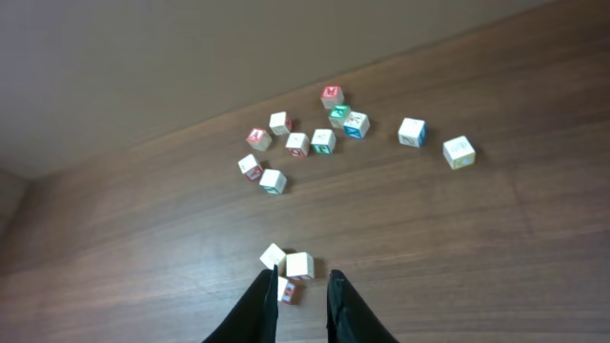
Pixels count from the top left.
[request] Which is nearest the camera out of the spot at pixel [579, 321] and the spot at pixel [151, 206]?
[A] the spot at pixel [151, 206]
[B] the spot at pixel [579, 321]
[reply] B
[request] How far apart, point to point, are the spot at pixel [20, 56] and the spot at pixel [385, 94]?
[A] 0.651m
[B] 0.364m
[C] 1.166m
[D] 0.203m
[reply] A
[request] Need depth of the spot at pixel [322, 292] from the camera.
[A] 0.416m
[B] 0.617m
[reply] A
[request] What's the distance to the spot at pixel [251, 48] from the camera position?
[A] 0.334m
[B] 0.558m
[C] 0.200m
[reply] B
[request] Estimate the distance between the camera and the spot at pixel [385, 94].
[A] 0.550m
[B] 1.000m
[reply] A
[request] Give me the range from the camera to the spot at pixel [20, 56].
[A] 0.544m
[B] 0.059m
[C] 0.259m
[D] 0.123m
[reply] A
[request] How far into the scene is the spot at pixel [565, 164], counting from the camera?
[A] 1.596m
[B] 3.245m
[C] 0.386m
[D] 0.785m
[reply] C
